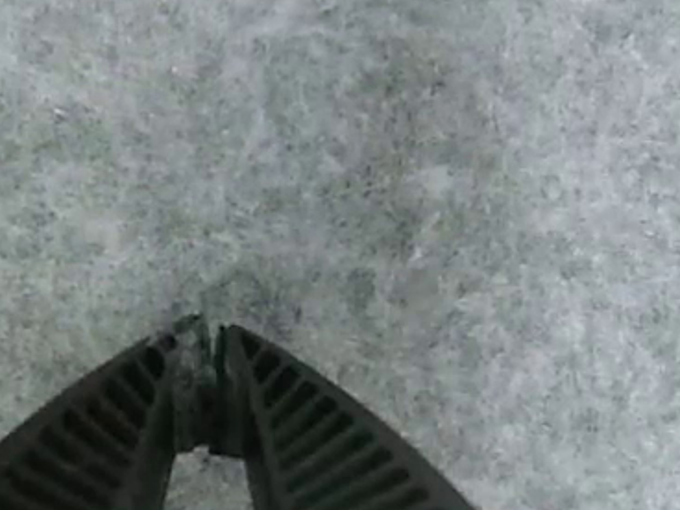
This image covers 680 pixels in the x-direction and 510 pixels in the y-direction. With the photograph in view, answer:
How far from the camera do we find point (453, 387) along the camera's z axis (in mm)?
165

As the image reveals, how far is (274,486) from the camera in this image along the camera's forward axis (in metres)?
0.10

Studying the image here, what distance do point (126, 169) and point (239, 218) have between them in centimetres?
2.2

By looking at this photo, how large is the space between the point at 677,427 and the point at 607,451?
0.02m

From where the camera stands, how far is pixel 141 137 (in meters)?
0.14

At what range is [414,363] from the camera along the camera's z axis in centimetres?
16.2

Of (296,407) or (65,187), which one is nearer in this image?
(296,407)

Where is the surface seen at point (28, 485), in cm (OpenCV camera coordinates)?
(-3.4, 2.5, 9.0)

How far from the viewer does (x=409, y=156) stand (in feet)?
0.54

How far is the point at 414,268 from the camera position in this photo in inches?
6.41

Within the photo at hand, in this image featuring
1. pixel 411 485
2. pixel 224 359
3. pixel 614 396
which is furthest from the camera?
pixel 614 396

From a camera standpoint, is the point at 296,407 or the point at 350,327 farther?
the point at 350,327

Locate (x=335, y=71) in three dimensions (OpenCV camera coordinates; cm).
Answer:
(-0.1, -3.5, 15.9)

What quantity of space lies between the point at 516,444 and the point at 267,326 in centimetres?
5.7

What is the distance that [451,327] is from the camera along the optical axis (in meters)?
0.17

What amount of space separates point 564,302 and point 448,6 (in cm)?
6.5

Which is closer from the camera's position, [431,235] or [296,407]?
[296,407]

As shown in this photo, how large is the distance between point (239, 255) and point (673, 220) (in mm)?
100

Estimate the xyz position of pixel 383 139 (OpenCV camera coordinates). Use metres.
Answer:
(0.008, -0.022, 0.162)

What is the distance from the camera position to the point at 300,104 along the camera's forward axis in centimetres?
15.5

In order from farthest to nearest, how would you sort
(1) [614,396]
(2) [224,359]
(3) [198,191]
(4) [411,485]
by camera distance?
(1) [614,396]
(3) [198,191]
(2) [224,359]
(4) [411,485]

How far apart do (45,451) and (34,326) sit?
44 mm

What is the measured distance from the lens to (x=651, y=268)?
0.610 feet
